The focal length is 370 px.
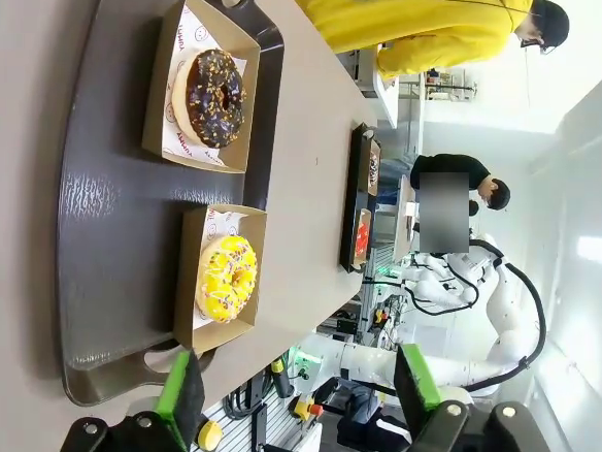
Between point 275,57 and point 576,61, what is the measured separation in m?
4.340

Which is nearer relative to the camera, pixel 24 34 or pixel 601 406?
pixel 24 34

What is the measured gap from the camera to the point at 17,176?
18.6 cm

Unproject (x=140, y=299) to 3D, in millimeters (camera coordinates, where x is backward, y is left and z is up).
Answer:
(-303, 141, -64)

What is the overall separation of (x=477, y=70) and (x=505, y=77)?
371 mm

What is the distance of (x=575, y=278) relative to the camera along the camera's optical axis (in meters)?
3.021

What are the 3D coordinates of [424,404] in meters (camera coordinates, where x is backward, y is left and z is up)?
(-0.096, -0.036, -0.052)

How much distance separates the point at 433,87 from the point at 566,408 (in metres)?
3.985

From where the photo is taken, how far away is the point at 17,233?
18.9 cm

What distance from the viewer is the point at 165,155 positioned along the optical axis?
0.283 meters

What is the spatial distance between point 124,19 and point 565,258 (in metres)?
4.357

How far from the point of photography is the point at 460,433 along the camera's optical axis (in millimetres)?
83

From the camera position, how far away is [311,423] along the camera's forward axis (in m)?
1.260

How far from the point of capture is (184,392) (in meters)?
0.108

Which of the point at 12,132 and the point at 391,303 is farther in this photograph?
the point at 391,303

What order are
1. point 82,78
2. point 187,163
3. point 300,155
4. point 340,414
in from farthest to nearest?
point 340,414
point 300,155
point 187,163
point 82,78

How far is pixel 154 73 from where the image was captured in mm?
282

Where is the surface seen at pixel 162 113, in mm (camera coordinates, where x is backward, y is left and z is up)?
(-272, 110, 90)

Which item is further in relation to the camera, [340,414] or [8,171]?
[340,414]

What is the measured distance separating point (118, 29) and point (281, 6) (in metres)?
0.324

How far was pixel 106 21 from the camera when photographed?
226 millimetres

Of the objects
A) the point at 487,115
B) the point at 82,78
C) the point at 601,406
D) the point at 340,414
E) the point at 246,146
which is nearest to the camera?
the point at 82,78

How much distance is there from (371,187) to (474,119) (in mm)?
3820
